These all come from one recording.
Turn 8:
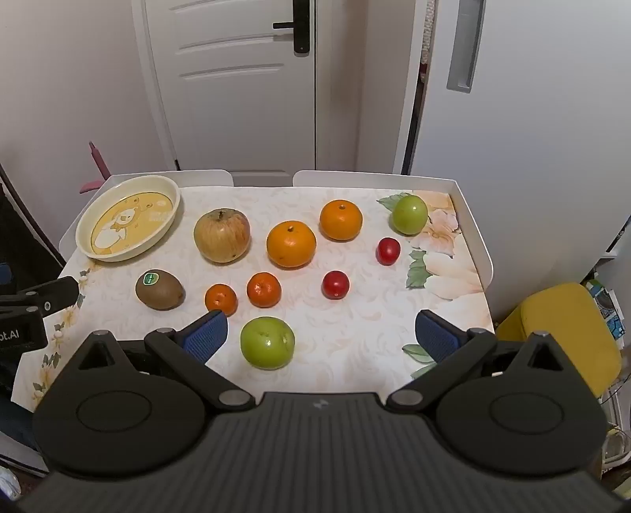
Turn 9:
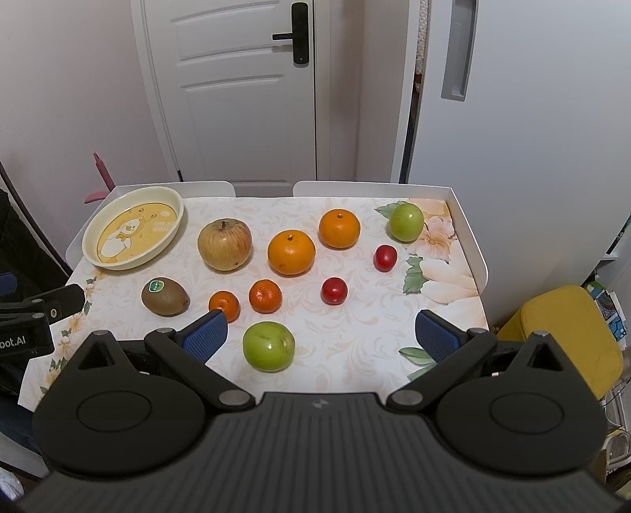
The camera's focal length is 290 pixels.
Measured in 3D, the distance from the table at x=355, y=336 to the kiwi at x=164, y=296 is 232 mm.
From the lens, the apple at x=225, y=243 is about 350 mm away.
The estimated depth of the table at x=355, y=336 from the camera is 320 mm.
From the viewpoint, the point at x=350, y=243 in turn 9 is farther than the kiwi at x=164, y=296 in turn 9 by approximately 88 mm.
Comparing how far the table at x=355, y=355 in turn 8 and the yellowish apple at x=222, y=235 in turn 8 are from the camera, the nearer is the table.
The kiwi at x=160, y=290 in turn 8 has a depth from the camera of 304 mm.
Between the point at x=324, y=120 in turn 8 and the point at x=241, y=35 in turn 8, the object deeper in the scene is the point at x=324, y=120 in turn 8.
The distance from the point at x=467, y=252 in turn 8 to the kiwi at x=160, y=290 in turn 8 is 409 mm.
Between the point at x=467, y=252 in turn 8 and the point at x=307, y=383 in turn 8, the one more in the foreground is the point at x=307, y=383 in turn 8.
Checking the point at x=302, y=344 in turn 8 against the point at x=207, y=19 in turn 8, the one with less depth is the point at x=302, y=344 in turn 8.
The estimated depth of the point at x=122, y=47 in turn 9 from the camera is 845 mm.
